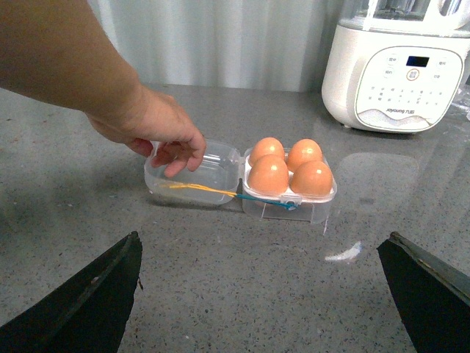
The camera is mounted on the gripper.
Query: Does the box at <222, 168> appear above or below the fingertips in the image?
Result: Above.
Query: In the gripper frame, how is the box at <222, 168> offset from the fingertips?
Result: Left: 24 millimetres / down: 119 millimetres / forward: 283 millimetres.
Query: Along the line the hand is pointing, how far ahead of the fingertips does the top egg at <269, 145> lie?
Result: 236 millimetres.
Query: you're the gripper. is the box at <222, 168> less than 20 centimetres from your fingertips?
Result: No.
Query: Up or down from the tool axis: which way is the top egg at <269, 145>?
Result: Down.
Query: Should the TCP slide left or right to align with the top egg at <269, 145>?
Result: Right.
